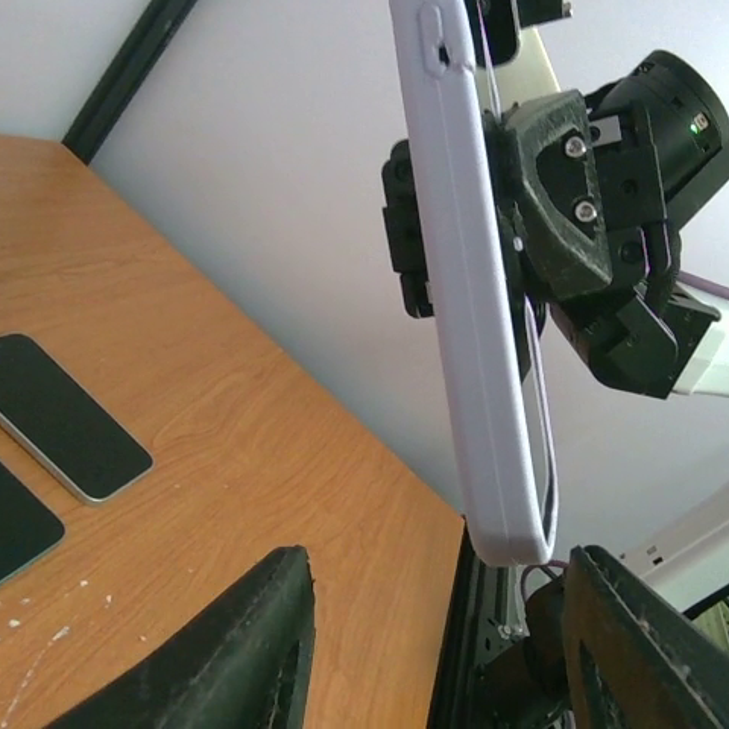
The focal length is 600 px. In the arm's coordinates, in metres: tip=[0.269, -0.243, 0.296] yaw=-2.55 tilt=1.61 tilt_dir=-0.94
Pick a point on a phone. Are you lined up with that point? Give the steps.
Phone: at (9, 375)
Going straight down, the gripper lands: below the picture
Error right in the picture: about -0.167 m
Error up in the picture: about 0.310 m
Picture right, in the arm's axes = (cos(yaw), sin(yaw)) = (cos(-2.55), sin(-2.55)) = (-0.830, -0.558)
Picture up, in the arm's axes = (-sin(yaw), cos(yaw)) = (0.558, -0.830)
Move = error right * picture right + error up * picture up = -0.167 * (-0.830, -0.558) + 0.310 * (0.558, -0.830) = (0.312, -0.164) m
Target = tip + move = (0.269, -0.243) + (0.312, -0.164) = (0.581, -0.407) m
Length of the move = sqrt(0.312^2 + (-0.164)^2) = 0.352 m
Lined up (within 0.02 m)? 0.352 >= 0.02, so no
